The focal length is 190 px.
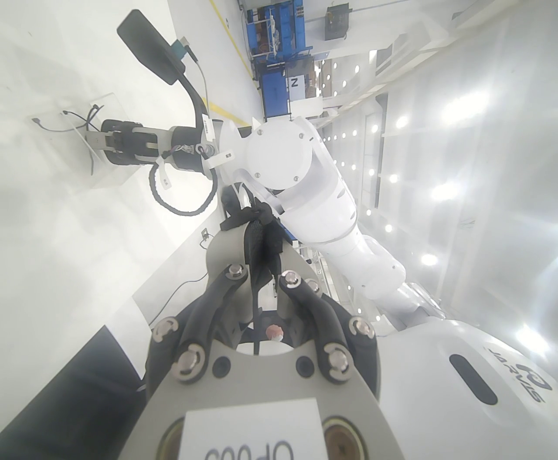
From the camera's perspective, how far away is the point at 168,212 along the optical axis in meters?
0.431

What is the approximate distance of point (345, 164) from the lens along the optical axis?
21.372 feet

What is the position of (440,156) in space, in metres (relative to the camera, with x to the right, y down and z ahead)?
(3.492, -1.462, 3.955)

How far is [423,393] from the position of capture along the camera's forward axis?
0.303 meters

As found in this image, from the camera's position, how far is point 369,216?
19.283 feet

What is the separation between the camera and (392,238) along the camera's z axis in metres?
5.226

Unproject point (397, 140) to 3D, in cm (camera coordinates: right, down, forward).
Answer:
(317.2, -216.4, 478.2)

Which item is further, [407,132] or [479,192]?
[407,132]

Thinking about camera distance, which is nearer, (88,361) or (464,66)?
(88,361)

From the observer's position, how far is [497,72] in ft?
10.112

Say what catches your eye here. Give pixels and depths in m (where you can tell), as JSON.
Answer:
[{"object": "plate", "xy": [108, 175], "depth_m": 0.296}, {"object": "thin black zip tie strand", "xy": [256, 325]}]

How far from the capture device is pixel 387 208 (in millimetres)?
5283

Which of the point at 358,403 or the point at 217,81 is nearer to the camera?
the point at 358,403

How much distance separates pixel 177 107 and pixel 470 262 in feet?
17.465

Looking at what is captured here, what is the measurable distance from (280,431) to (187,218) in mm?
509

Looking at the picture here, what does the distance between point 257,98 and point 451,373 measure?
6244 mm

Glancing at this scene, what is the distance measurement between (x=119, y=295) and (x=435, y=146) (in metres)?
5.517

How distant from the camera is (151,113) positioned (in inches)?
15.64
